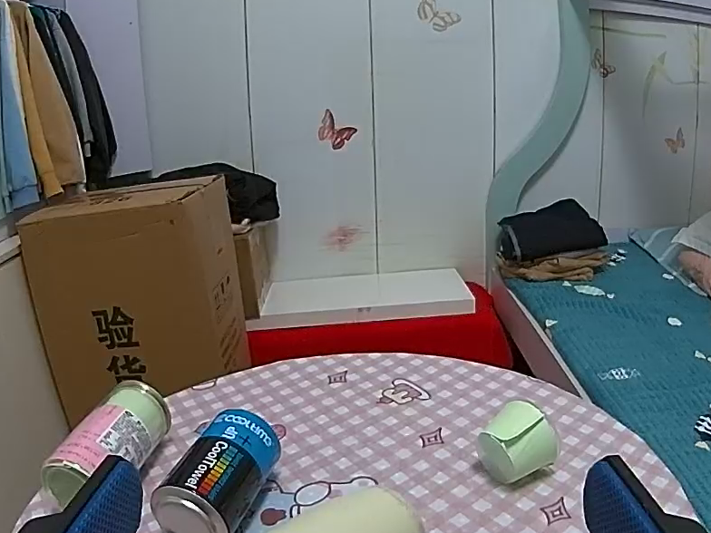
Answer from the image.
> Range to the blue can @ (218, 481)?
approximately 374 millimetres
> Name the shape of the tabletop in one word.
Round
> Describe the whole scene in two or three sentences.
A round table with a checked pink and white cover stands in a bedroom, holding two cans, a small green cup and a pale object at the near edge. Behind it are a large cardboard box, hanging clothes and a white panelled wall decorated with butterflies. A bed with teal bedding is on the right.
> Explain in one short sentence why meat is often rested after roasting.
Resting helps the meat hold on to its juices when it is cut.
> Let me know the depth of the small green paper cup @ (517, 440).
approximately 410 millimetres
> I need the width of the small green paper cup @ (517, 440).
approximately 64 millimetres
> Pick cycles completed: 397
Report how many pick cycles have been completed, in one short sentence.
397 pick cycles have been completed.
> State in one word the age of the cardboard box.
Unknown
